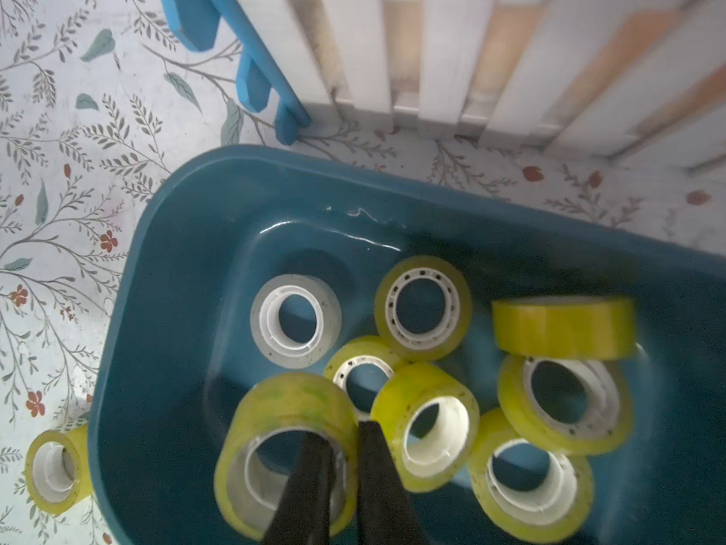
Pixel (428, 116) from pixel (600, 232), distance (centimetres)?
roughly 8.8cm
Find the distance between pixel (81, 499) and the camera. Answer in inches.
Pixel (81, 499) sits about 8.0in away.
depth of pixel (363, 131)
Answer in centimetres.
Pixel (363, 131) sits about 17.6cm away.
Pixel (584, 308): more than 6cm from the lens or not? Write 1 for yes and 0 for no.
1
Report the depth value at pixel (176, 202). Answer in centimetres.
Pixel (176, 202) sits about 12.4cm away.
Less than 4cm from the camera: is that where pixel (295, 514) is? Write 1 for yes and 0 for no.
0
